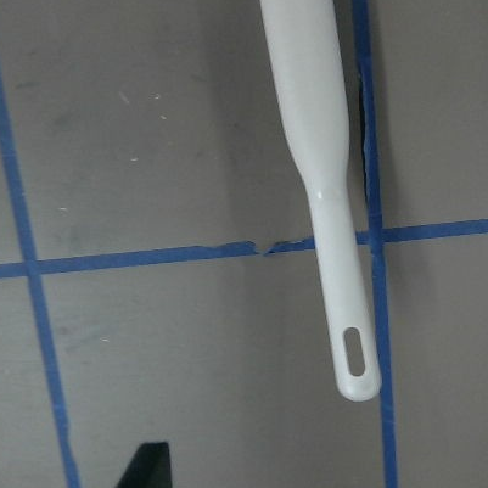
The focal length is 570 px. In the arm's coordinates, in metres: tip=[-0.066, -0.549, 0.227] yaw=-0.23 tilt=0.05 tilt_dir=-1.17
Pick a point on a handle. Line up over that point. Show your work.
Handle: at (341, 284)
Going straight down, the gripper lands at: (306, 282)
Gap right in the picture: about 0.016 m
Gap up in the picture: about 0.014 m
Picture right, in the arm's axes = (cos(yaw), sin(yaw)) = (cos(-0.23), sin(-0.23)) = (0.974, -0.228)
Picture up, in the arm's axes = (-sin(yaw), cos(yaw)) = (0.228, 0.974)
Move = gap right * picture right + gap up * picture up = 0.016 * (0.974, -0.228) + 0.014 * (0.228, 0.974) = (0.019, 0.010) m
Goal = tip + move = (-0.066, -0.549) + (0.019, 0.010) = (-0.047, -0.539) m
Length of the move = sqrt(0.019^2 + 0.010^2) = 0.021 m
Lined up before the move (within 0.02 m)? 0.021 >= 0.02, so no
